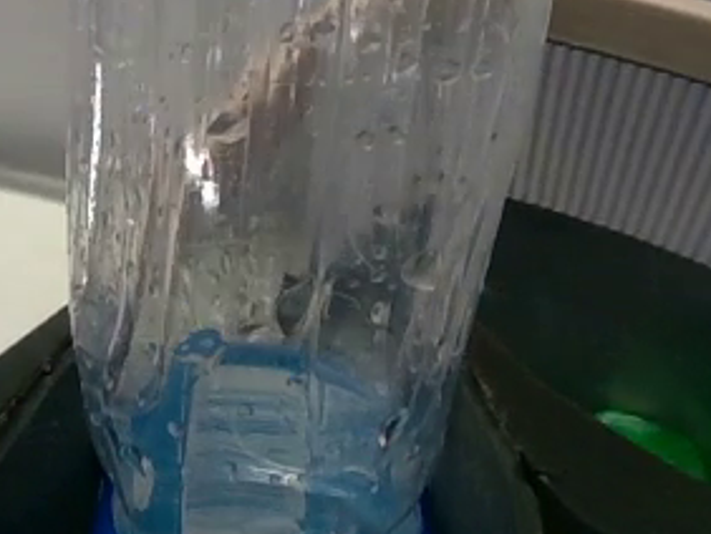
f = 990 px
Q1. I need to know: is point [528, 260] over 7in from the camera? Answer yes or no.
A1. Yes

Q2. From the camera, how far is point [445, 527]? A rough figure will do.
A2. About 12cm

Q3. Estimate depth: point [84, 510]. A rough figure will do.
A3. About 12cm

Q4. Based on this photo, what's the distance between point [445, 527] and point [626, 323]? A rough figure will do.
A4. About 28cm

